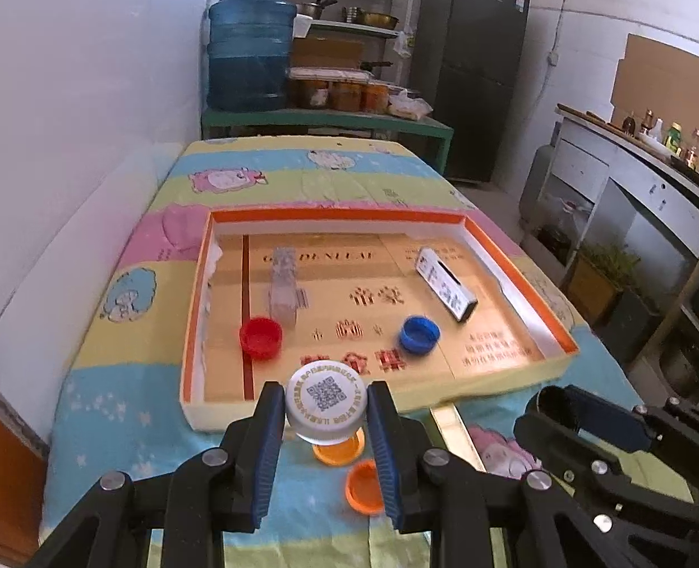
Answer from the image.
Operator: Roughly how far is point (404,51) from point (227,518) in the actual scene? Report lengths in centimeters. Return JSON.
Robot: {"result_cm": 224.5}
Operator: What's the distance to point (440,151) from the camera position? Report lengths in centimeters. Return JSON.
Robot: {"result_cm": 111.4}
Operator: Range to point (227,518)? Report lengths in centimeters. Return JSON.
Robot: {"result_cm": 5.7}
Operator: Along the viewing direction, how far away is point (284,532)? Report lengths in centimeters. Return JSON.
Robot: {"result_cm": 14.3}
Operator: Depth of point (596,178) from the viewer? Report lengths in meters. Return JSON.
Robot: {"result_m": 1.072}
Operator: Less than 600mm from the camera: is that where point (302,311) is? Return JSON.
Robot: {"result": true}
